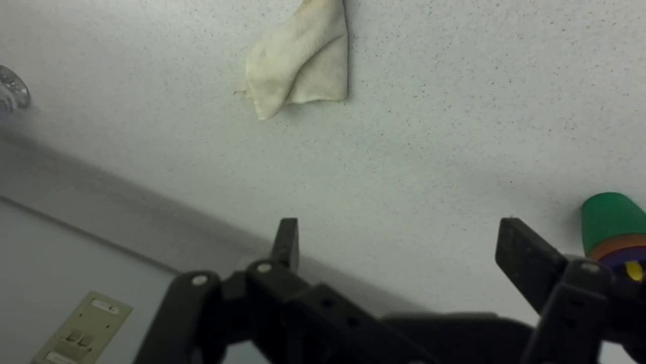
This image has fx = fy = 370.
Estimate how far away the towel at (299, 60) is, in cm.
44.7
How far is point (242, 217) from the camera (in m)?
0.69
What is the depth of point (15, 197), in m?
0.66
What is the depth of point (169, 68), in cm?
50.9
